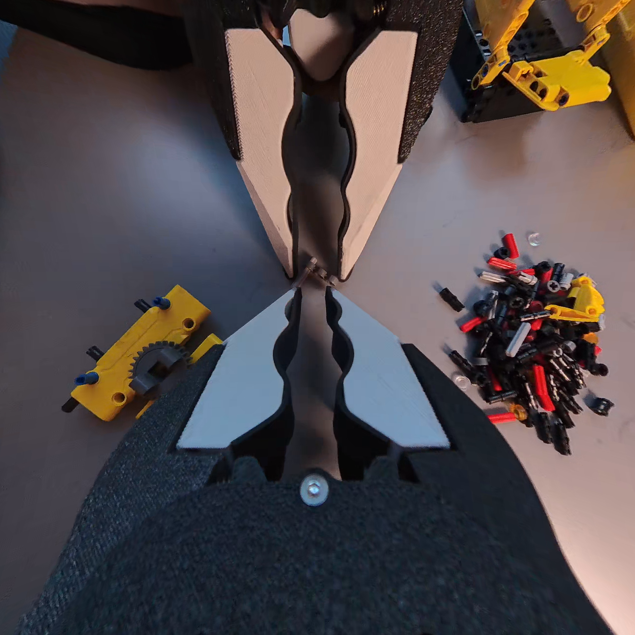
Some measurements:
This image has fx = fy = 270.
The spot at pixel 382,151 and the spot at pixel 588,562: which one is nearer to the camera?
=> spot at pixel 382,151
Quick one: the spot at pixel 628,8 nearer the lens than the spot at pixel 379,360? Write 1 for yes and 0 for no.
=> 0
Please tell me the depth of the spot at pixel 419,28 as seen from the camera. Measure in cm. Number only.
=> 9.3
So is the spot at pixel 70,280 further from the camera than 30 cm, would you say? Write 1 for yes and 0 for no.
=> 0
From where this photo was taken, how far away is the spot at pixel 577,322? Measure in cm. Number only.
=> 15.7
